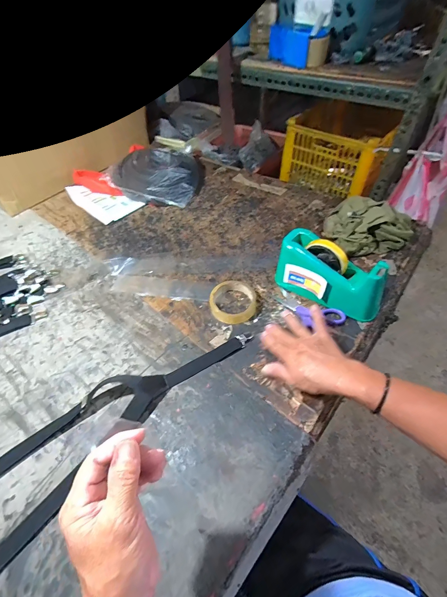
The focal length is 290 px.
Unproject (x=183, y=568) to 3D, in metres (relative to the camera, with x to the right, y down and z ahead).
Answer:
(-0.048, 0.320, 0.344)

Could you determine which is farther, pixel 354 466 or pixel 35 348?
pixel 354 466

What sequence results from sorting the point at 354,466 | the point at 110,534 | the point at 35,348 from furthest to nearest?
the point at 354,466 > the point at 35,348 > the point at 110,534

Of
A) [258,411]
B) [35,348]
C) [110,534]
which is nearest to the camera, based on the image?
[110,534]

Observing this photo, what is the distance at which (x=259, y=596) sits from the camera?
0.407m

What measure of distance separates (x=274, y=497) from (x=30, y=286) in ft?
2.040

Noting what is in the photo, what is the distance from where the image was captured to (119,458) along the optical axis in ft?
0.783

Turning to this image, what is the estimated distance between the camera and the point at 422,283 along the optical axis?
1488 mm

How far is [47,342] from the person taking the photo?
22.28 inches

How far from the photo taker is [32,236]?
0.791 m

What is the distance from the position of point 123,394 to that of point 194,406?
0.124m

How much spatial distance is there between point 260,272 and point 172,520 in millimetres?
461

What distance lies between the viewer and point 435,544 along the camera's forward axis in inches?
35.92

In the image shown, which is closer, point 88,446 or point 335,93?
point 88,446

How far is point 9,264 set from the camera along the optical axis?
2.316 feet

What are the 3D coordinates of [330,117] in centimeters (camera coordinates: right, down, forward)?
(38.9, -65.8, 105.4)

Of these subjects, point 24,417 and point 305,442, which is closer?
point 305,442

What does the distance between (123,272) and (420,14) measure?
90.2cm

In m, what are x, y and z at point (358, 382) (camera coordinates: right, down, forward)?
(0.182, 0.113, 0.391)

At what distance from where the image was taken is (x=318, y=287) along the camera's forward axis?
1.767ft

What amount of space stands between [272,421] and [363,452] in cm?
85.3

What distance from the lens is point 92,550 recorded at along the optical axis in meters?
0.209

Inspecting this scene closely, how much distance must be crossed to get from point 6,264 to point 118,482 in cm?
69.4
